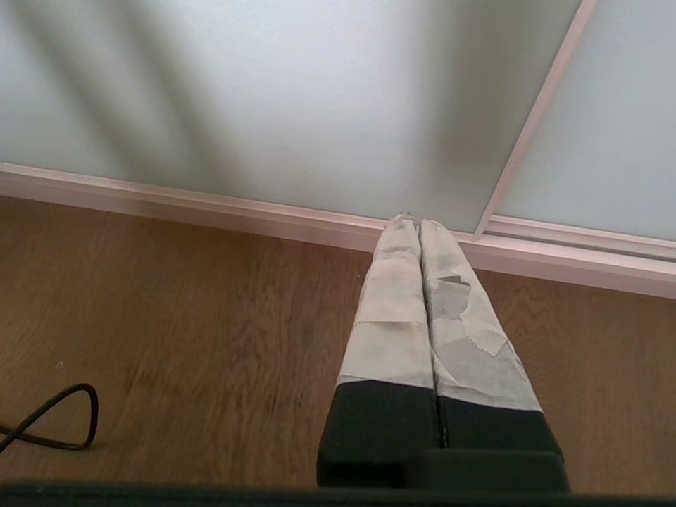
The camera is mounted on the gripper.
> I want to know how far the spot at x=96, y=119 is from the camera. (in centimetres) Use a full sentence.
In camera coordinates, the spot at x=96, y=119 has a depth of 62.5 cm.
> Would you say the spot at x=254, y=340 sits under 40 cm away from the camera? Yes or no?
No
> how far away is the spot at x=146, y=82 from the camera in this shot
(in centimetres) Use a full sentence.
In camera coordinates, the spot at x=146, y=82 has a depth of 53.9 cm.
> The spot at x=253, y=410 to the spot at x=418, y=204, how far in centimetres? Use a full sentence.
The distance of the spot at x=253, y=410 from the spot at x=418, y=204 is about 38.1 cm.
> Estimate depth: the spot at x=571, y=250. (in centimetres) Use a full sentence.
From the viewpoint of this photo, the spot at x=571, y=250 is 69.0 cm away.
> Say whether the spot at x=418, y=204 is located less than 40 cm from the camera that shot this. Yes or no?
No
> Let me know the depth of the spot at x=631, y=316. (in centimetres) Use a full sentence.
Relative to the camera, the spot at x=631, y=316 sits at a depth of 68.2 cm.
> For this image, determine the depth of the spot at x=253, y=410. (in centimetres) Use a full sentence.
Relative to the camera, the spot at x=253, y=410 sits at a depth of 65.1 cm.
